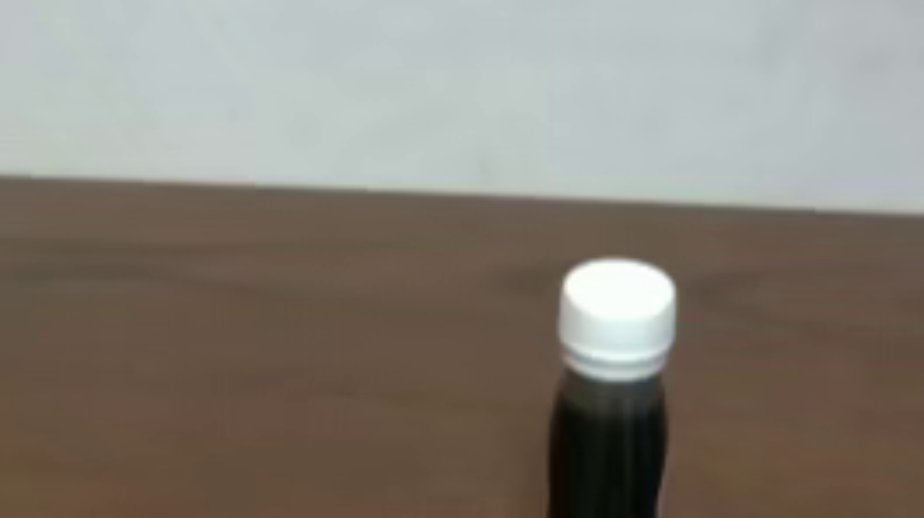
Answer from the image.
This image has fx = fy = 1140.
Q1. More than 15 millimetres wide: is that true of the white cap? Yes or no?
A1. yes

